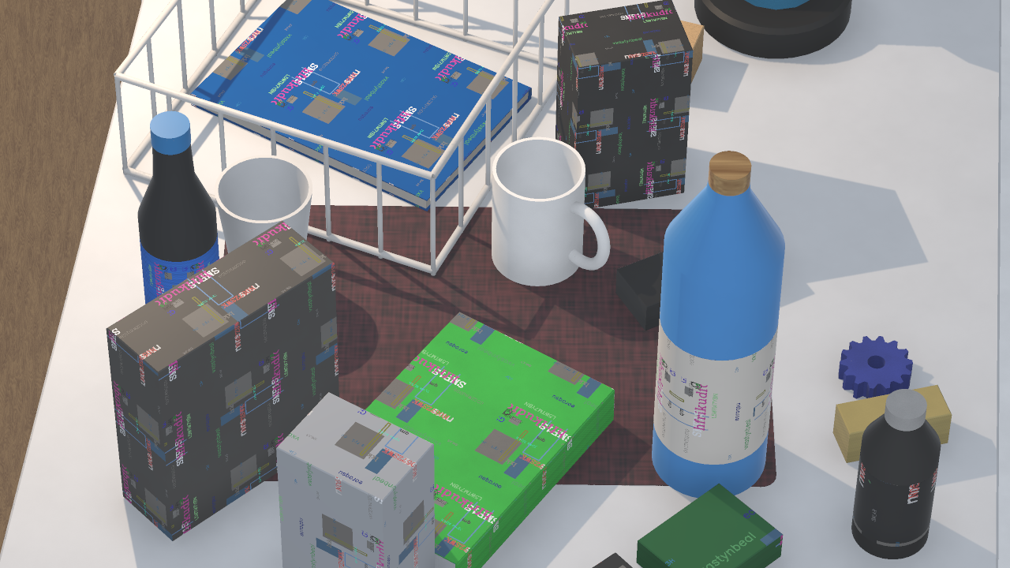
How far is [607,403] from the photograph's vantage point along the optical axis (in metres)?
2.79

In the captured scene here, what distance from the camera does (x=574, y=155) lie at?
2.89 metres

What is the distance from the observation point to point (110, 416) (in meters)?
2.82

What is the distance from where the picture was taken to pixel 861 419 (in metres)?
2.77

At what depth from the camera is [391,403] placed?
109.51 inches

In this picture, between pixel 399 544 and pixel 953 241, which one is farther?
pixel 953 241

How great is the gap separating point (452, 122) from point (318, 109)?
114 mm

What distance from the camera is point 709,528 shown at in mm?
2707

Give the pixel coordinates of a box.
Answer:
[712, 536]

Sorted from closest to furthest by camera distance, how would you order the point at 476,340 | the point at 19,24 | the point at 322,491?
1. the point at 322,491
2. the point at 476,340
3. the point at 19,24

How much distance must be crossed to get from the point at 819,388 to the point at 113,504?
0.56 m

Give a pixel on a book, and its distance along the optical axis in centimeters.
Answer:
(491, 431), 276.3 centimeters

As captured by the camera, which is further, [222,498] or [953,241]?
[953,241]

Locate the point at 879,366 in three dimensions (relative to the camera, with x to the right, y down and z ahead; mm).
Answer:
(295, 65, 2854)

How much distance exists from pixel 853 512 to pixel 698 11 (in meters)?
0.58

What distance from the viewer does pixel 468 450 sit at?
9.019 feet

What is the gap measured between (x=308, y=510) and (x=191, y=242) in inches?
10.45

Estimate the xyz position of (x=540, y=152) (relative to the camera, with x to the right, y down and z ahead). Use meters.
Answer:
(0.029, -0.106, 2.911)

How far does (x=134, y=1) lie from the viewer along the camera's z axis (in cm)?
357.6
